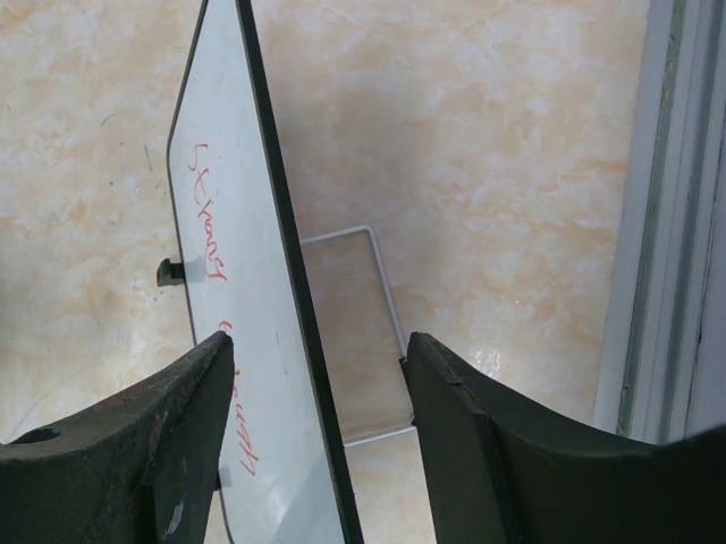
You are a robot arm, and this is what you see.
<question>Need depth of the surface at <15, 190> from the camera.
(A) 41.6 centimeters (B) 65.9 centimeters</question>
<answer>(A) 41.6 centimeters</answer>
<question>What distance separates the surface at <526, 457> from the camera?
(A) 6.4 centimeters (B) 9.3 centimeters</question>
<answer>(A) 6.4 centimeters</answer>
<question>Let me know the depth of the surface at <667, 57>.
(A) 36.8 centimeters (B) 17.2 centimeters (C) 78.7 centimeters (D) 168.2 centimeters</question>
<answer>(A) 36.8 centimeters</answer>
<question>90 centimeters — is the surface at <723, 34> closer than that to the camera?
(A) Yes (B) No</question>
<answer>(A) Yes</answer>
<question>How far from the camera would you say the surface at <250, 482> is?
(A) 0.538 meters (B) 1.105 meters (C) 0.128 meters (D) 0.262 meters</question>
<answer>(D) 0.262 meters</answer>
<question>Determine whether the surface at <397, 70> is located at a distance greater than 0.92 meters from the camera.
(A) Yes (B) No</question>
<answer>(B) No</answer>
